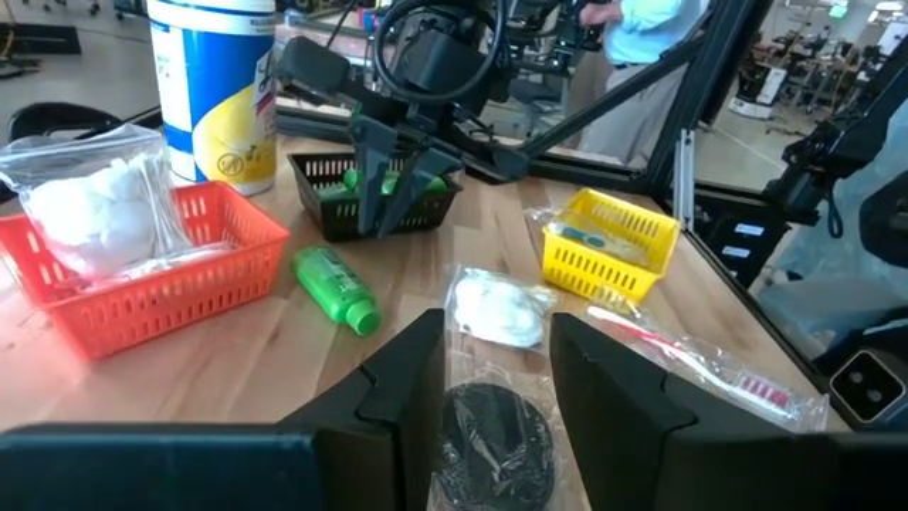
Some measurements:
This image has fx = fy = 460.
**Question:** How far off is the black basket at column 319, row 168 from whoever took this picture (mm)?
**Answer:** It's 493 mm away.

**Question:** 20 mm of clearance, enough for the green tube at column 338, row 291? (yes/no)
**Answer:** no

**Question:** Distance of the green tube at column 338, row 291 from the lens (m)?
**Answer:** That's 0.345 m.

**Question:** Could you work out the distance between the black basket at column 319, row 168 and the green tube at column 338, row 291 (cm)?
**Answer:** About 20.0 cm apart.

